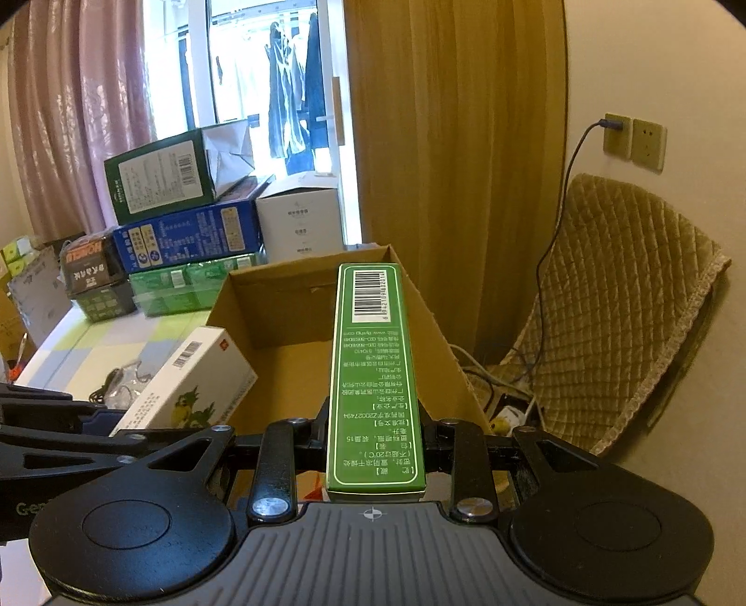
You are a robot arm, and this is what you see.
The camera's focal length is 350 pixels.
Input: For a 1.3 centimetres opening, is the green carton near <373, 382> narrow enough? Format: JSON
Output: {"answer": false}
Input: Of the white carton near <186, 382> and the quilted tan cushion, which sits deeper in the scene? Format: JSON
Output: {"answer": "quilted tan cushion"}
Input: Give me the depth of the green carton near <373, 382>. [cm] Format: JSON
Output: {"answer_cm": 10.9}
Input: What's the camera depth reading for the cardboard box? [cm] Format: JSON
Output: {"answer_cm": 45.8}
